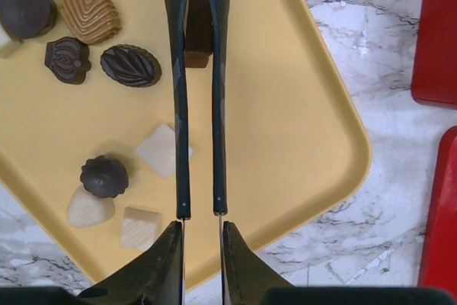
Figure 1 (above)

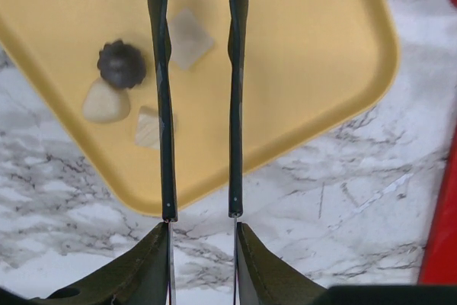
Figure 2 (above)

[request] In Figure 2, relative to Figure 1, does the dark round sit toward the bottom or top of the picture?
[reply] Top
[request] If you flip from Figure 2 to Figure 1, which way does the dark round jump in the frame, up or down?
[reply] Down
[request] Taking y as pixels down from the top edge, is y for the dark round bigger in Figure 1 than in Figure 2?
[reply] Yes
